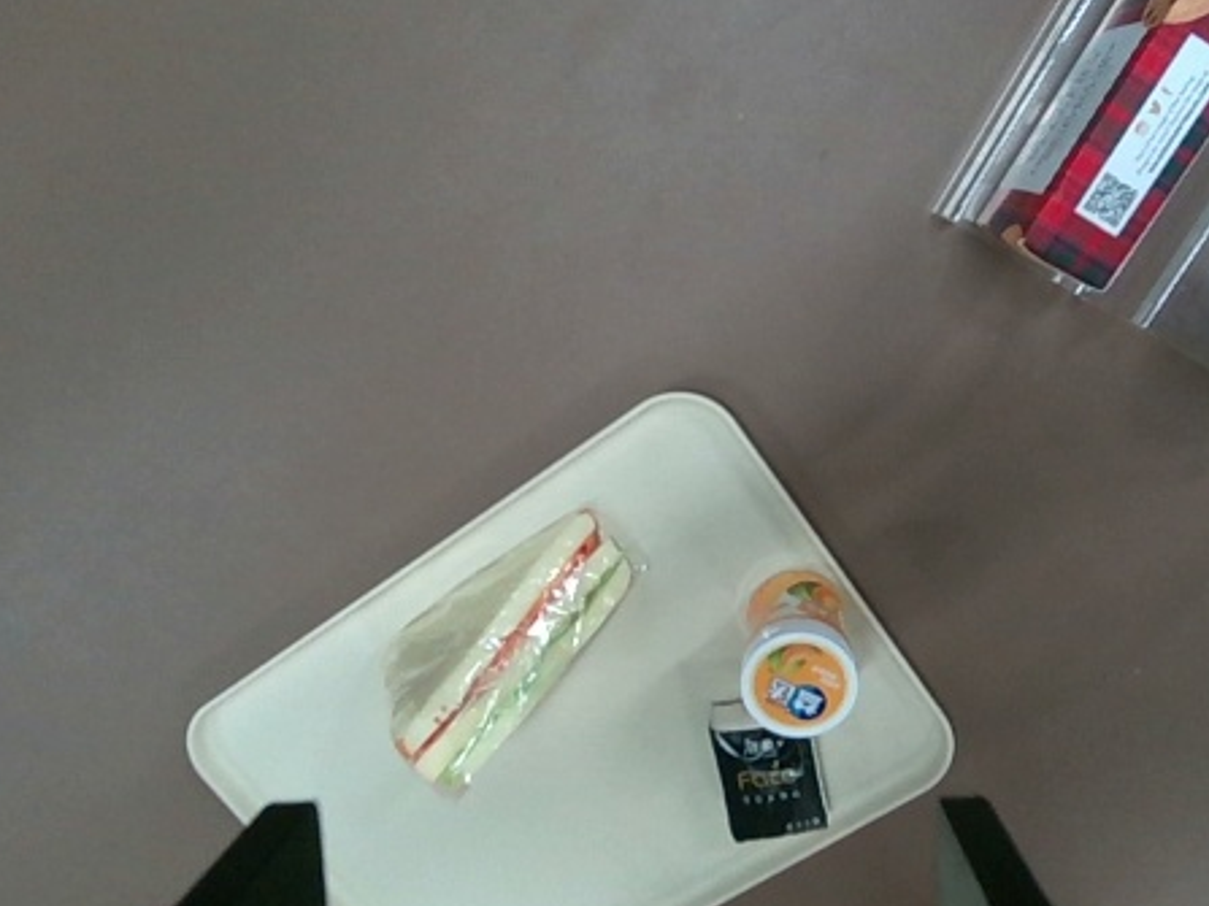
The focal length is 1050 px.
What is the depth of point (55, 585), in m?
0.596
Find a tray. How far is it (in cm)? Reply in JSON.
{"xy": [588, 842], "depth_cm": 60.3}
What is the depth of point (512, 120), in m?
0.531
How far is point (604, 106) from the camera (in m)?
0.528
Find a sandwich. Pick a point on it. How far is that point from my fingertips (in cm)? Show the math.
Where the fingertips would meet: pixel (638, 808), depth ≈ 15.5 cm
Sandwich: pixel (485, 653), depth ≈ 55.3 cm
Forward = object depth - fingertip depth = 55.3 - 15.5 = 39.8 cm
Right of the fingertips ≈ -10.6 cm
Down from the fingertips ≈ 5.4 cm
Distance = √(forward² + right² + down²) = √(39.8² + (-10.6)² + 5.4²) = 41.5 cm
